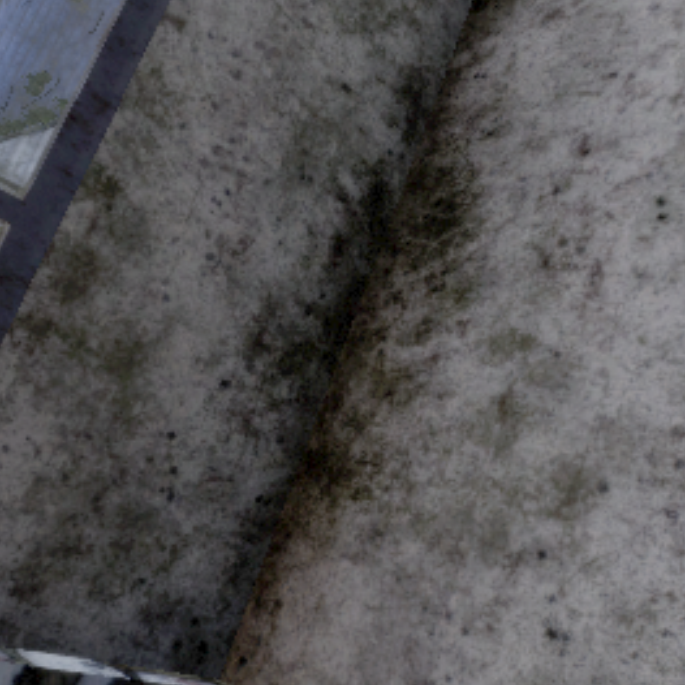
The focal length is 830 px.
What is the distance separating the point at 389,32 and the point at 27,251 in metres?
1.16

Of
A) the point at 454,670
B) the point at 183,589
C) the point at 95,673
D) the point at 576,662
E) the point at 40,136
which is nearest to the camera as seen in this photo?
the point at 576,662

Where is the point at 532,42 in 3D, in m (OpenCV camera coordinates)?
(0.53, -0.83, 2.23)

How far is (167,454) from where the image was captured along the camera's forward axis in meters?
1.99

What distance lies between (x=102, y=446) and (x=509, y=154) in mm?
1199

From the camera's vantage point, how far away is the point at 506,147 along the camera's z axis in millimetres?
2134

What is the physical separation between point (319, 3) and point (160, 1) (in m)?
0.45

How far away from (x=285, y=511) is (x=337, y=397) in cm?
32

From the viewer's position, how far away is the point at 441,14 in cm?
245

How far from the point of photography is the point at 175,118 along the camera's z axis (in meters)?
1.95

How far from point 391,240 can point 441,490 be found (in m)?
0.79

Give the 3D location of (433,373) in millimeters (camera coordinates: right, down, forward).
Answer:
(228, 75, 1991)

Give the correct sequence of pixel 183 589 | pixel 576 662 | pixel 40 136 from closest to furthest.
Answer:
pixel 576 662
pixel 183 589
pixel 40 136

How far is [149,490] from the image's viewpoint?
197 cm

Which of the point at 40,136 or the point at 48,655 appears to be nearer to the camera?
the point at 48,655

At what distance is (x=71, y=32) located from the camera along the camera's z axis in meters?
25.6

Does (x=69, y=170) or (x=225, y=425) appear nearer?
(x=69, y=170)

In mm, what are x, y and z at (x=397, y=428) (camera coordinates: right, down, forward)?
(142, 206, 2006)

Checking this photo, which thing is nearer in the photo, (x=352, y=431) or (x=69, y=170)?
(x=69, y=170)

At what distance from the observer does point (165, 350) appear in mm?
1971

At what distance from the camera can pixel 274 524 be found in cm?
218

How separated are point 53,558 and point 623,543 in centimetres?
117

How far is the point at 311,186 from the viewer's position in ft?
7.20
